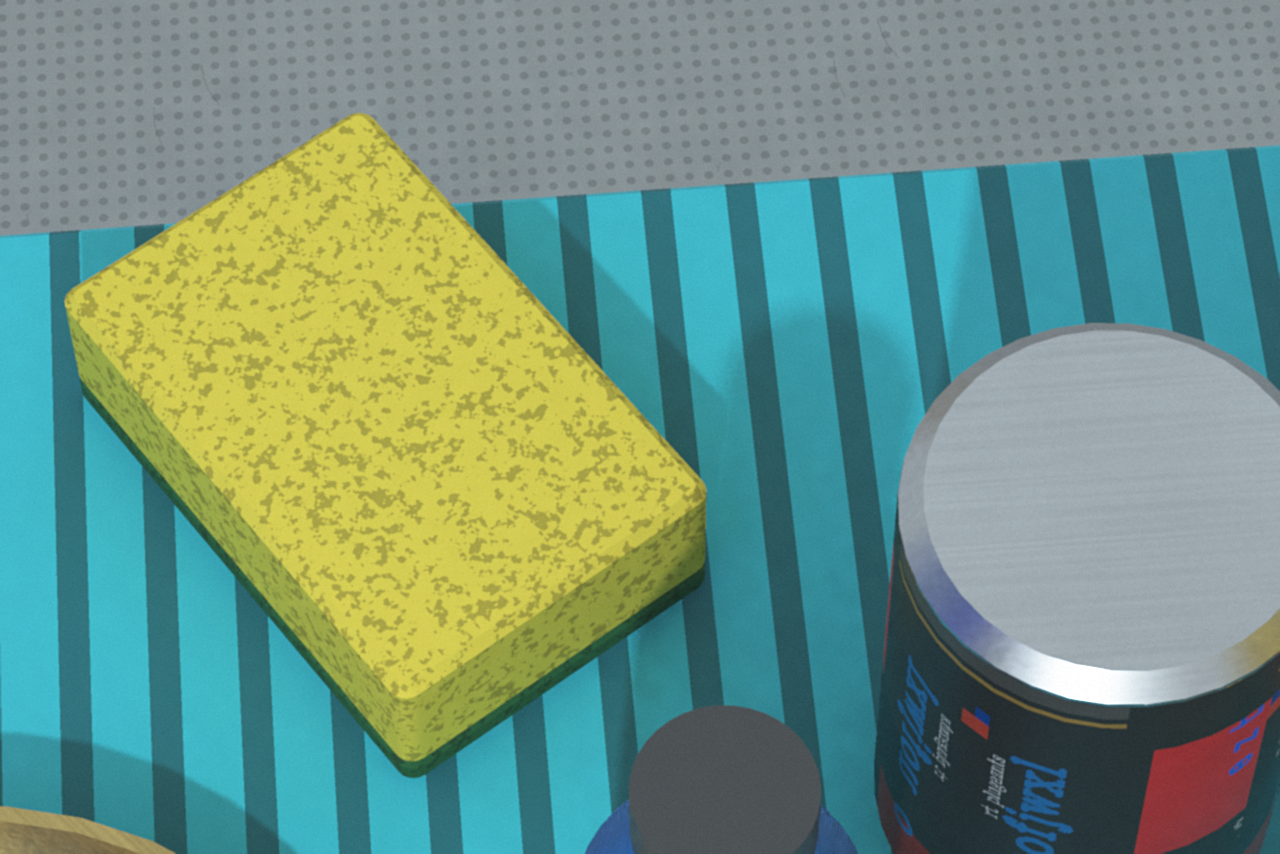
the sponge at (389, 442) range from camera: 0.885 meters
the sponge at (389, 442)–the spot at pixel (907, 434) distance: 0.108 meters
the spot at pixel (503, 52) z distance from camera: 2.048 meters
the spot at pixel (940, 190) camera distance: 0.956 meters
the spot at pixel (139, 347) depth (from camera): 0.896 meters
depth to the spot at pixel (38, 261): 0.948 meters
